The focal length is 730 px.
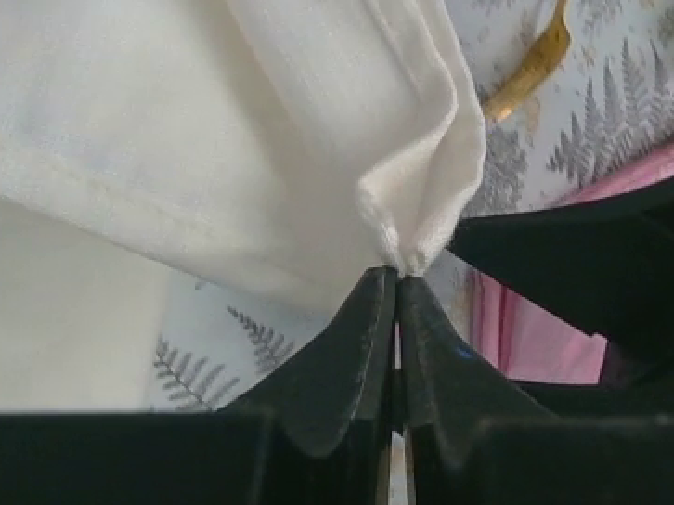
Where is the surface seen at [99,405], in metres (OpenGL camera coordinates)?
(-0.073, -0.047, -0.236)

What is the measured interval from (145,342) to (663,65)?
0.33 metres

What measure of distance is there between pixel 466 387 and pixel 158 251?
0.10 m

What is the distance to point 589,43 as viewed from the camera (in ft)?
1.16

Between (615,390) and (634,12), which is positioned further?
(634,12)

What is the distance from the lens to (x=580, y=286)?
10.50 inches

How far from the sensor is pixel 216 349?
0.26m

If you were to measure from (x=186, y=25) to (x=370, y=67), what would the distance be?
47 millimetres

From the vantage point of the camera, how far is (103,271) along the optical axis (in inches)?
8.80

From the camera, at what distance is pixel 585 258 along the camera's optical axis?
0.849 ft

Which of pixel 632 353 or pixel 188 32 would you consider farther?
pixel 632 353

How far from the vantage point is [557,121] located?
35.3 centimetres

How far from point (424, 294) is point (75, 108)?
0.302 ft

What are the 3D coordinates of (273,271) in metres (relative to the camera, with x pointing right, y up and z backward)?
(-0.014, -0.004, -0.166)

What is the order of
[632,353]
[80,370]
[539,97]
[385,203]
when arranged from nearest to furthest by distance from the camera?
[385,203]
[80,370]
[632,353]
[539,97]

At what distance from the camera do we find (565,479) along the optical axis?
32mm

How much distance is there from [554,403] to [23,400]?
15.0 cm

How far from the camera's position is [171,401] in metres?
0.26

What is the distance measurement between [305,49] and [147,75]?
0.04 meters

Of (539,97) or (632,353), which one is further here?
(539,97)

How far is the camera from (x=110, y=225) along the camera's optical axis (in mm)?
165

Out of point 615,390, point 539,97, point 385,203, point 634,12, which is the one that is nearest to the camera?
point 385,203

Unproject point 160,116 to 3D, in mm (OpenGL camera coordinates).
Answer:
(-40, 31, -169)
